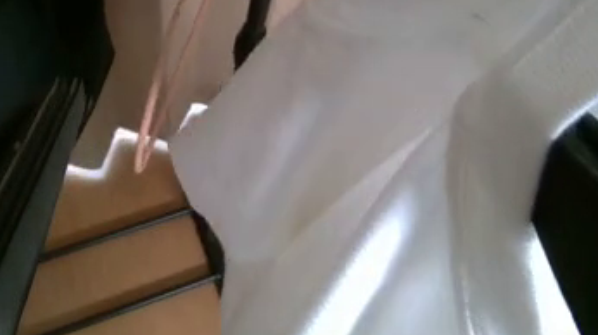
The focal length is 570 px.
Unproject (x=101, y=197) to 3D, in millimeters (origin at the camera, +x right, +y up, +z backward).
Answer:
(-435, -67, -1227)

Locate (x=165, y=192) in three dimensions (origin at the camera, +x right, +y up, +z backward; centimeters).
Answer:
(-29.8, -5.6, -125.6)

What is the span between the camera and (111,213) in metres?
1.217

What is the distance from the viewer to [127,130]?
117.1 cm

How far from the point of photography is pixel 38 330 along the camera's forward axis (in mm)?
1103

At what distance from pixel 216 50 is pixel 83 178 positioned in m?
0.435

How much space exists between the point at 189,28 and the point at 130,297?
0.575 m

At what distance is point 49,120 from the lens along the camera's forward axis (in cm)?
13.9

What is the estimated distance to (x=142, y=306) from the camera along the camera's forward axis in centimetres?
116.9

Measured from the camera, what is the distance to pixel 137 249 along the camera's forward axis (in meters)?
1.203

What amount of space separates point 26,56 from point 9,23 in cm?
5.8

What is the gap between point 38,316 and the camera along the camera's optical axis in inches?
43.53

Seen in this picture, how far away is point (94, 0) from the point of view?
56.7 cm

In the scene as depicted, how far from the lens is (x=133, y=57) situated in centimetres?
92.6

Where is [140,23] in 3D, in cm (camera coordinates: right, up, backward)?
(-24.2, 22.3, -84.0)
